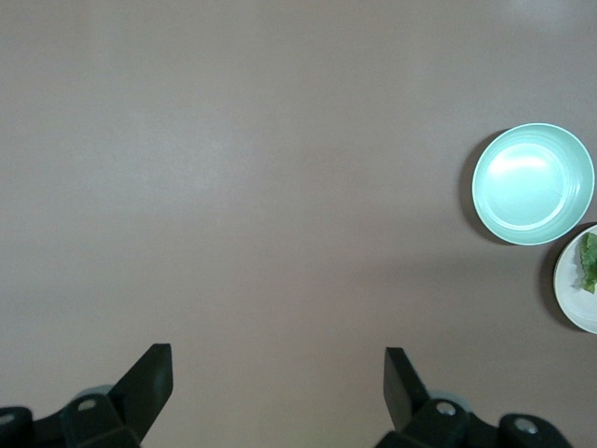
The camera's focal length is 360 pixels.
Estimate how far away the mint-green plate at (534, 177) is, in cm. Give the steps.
Real size: about 19.7 cm
Edges: (533, 123), (533, 244)
Apparent size = 244 - 123 = 121 px
Distance = focal length * real size / apparent size = 360 * 19.7 / 121 = 58.6 cm
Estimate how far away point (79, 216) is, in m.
0.629
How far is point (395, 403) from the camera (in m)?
0.131
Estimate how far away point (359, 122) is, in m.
0.603
